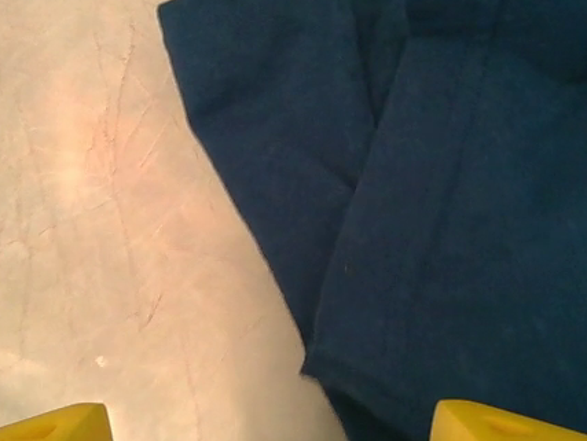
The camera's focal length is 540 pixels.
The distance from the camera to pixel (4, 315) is 0.17 m.
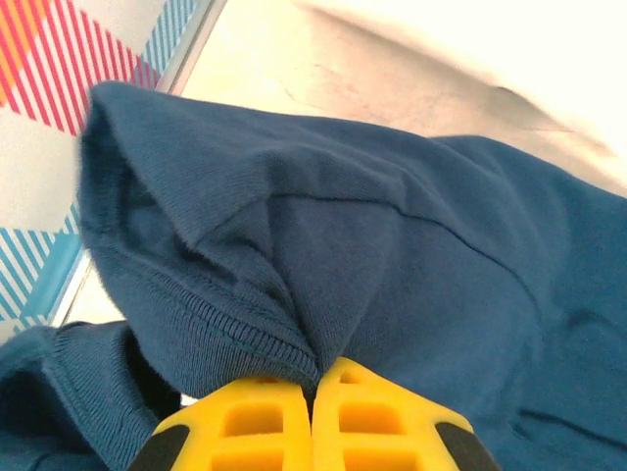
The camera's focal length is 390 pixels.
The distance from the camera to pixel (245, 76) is 0.30 m.
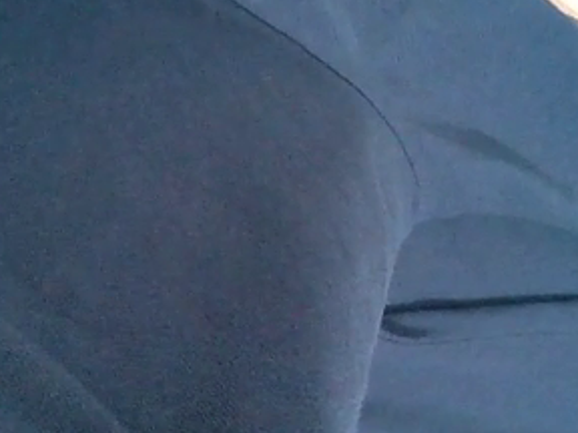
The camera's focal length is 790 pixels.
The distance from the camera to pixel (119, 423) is 0.14 m.
